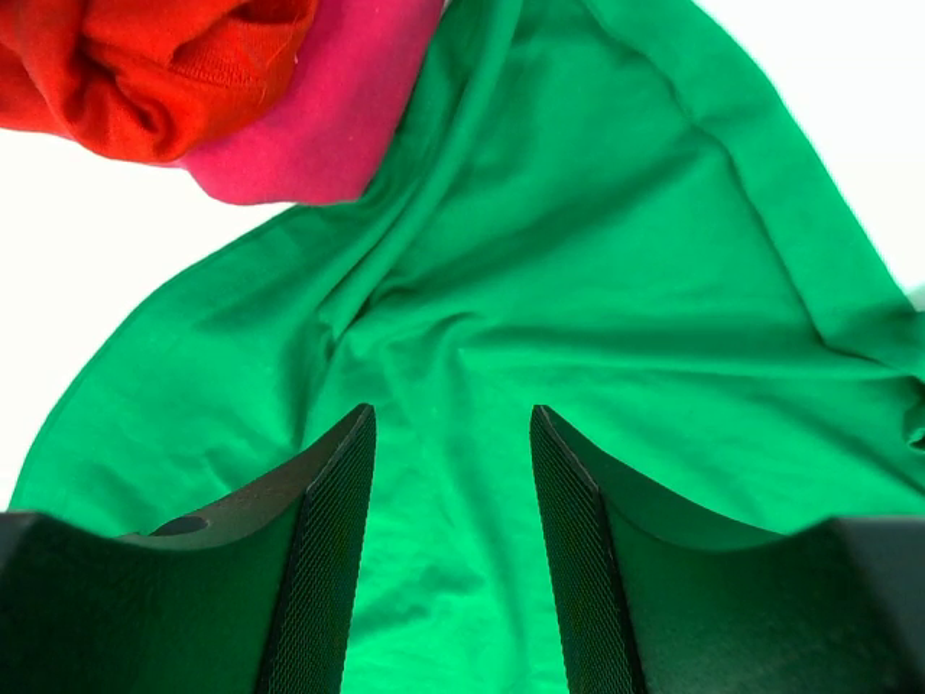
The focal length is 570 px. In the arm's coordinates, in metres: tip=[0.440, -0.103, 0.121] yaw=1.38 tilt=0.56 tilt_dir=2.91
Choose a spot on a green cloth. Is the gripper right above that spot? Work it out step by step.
Green cloth: at (601, 232)
Where the gripper would land: (447, 317)
Offset right in the image ≈ 0.065 m
Offset up in the image ≈ 0.037 m
Image right, in the arm's axes = (cos(yaw), sin(yaw)) = (cos(1.38), sin(1.38)) = (0.190, 0.982)
Image up, in the arm's axes = (-sin(yaw), cos(yaw)) = (-0.982, 0.190)
Move = offset right × image right + offset up × image up = 0.065 × (0.190, 0.982) + 0.037 × (-0.982, 0.190) = (-0.024, 0.071) m
Target = tip + move = (0.440, -0.103) + (-0.024, 0.071) = (0.416, -0.032) m
Distance to move = √((-0.024)² + 0.071²) = 0.075 m
Lined up (within 0.02 m)? 0.075 ≥ 0.02, so no
